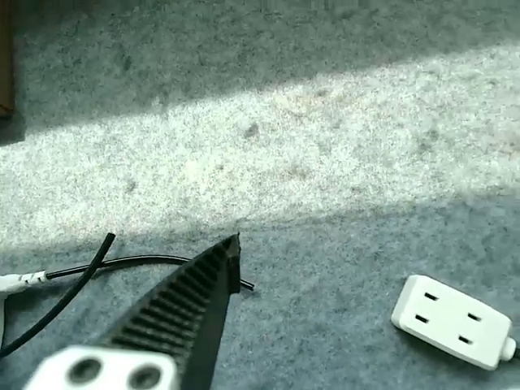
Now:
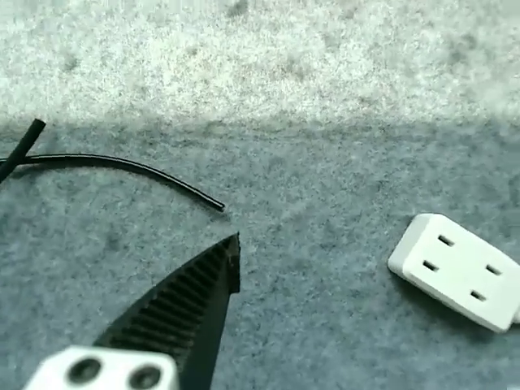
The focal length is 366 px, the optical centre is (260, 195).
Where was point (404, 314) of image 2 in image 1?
[411, 363]
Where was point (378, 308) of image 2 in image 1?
[389, 359]
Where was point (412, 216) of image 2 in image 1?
[405, 278]
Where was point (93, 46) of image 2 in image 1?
[147, 171]
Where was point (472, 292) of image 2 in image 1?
[460, 338]
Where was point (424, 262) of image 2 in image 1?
[416, 316]
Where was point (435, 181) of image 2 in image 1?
[421, 247]
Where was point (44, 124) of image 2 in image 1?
[114, 235]
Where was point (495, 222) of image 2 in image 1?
[477, 276]
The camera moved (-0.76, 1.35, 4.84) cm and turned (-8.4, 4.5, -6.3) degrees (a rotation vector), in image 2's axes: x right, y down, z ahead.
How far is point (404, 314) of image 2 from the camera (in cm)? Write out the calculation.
Match in image 1: (411, 363)
Lens distortion: small
Corrected for the turn = (411, 363) rotated by (8.4, -4.5, 6.3) degrees = (356, 311)
Disparity in x = 356 − 404 = -48 px
Pixels from centre = 356 − 260 = 96 px
Depth = (focal length × move right − pixels from centre × move ahead) ÷ disparity = (366 × (-0.76) − 96 × 4.84) ÷ (-48) = (-278.16 − 464.64) ÷ (-48) = -742.8 ÷ (-48) = 15.5 cm
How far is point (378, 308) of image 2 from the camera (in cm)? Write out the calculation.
Match in image 1: (389, 359)
Lens distortion: small
Corrected for the turn = (389, 359) rotated by (8.4, -4.5, 6.3) degrees = (337, 306)
Disparity in x = 337 − 378 = -41 px
Pixels from centre = 337 − 260 = 77 px
Depth = (focal length × move right − pixels from centre × move ahead) ÷ disparity = (366 × (-0.76) − 77 × 4.84) ÷ (-41) = (-278.16 − 372.68) ÷ (-41) = -650.84 ÷ (-41) = 15.9 cm
